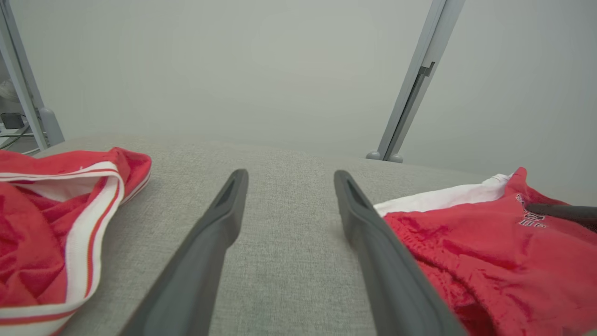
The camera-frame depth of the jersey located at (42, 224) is 14.0cm.
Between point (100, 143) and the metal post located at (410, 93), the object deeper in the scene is the metal post located at (410, 93).
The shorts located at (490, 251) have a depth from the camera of 18.7cm.
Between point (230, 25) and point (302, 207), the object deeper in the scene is point (230, 25).
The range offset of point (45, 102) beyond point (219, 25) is 10.0cm.
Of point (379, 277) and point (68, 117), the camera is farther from point (68, 117).
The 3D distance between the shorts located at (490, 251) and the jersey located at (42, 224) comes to 33.4cm.
